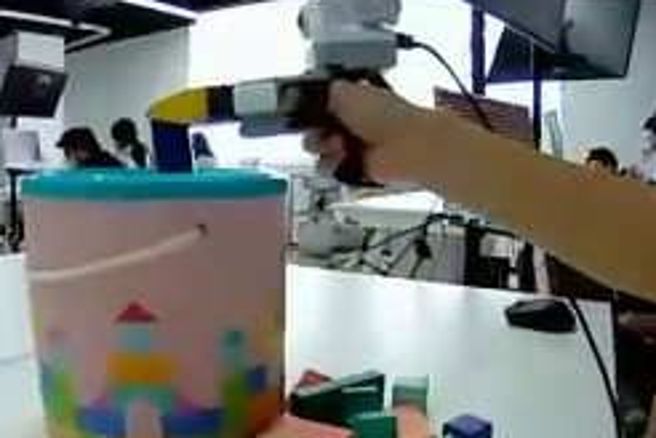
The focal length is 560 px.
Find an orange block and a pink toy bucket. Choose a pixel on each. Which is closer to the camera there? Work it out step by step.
Orange block: pixel (414, 425), depth ≈ 40.7 cm
Pink toy bucket: pixel (156, 271), depth ≈ 32.9 cm
Compare the depths: 32.9 < 40.7
Answer: pink toy bucket
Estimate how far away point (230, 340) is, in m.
0.35
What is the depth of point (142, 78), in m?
6.01
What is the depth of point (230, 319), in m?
0.35
